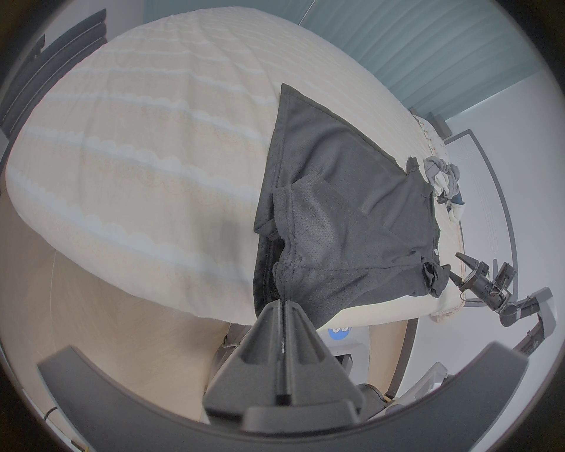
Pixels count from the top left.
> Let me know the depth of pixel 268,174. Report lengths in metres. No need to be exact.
About 0.16 metres from the camera.
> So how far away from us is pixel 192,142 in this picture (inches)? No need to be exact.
It's about 5 inches away.
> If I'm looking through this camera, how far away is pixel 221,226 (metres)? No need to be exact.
Approximately 0.13 metres.
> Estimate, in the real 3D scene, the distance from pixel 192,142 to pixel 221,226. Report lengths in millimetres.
Around 97 millimetres.
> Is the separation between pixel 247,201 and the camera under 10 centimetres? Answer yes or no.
No
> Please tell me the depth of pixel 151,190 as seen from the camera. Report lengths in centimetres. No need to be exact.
Depth: 11 centimetres.
